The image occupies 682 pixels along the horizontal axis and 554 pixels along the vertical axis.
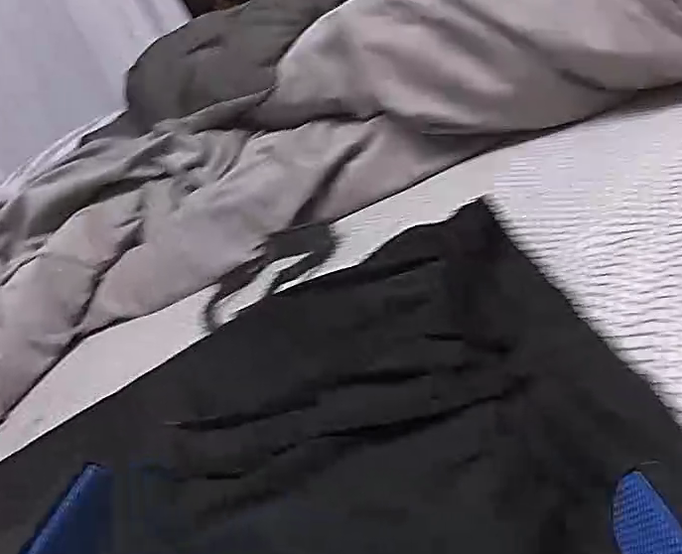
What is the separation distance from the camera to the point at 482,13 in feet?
1.754

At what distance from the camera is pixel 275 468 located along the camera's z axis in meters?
0.337

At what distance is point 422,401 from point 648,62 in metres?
0.376

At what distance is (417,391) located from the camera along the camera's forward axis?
334mm

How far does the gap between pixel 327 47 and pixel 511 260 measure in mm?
392

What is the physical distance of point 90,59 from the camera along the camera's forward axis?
1661mm

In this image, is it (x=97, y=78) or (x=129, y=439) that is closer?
(x=129, y=439)

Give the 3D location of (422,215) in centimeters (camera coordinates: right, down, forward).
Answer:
(7.7, -5.8, 57.3)

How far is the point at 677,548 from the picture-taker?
0.259ft

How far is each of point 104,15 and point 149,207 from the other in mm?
1143

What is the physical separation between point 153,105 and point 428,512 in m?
0.771

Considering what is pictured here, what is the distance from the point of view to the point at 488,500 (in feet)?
0.809

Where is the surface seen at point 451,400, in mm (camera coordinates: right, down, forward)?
(58, 65, 313)

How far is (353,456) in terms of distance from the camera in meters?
0.317

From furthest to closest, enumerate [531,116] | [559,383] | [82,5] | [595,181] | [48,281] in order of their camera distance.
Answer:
[82,5] > [48,281] > [531,116] > [595,181] > [559,383]

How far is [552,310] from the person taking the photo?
336 mm

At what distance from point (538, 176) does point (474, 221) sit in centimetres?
11.1

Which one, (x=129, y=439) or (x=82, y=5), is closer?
(x=129, y=439)

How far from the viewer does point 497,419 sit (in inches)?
11.25

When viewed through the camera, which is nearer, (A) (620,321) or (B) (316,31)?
(A) (620,321)

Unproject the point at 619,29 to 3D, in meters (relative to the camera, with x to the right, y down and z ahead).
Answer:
(0.245, -0.222, 0.471)

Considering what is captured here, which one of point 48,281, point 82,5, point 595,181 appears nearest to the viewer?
point 595,181

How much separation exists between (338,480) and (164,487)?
14.1cm
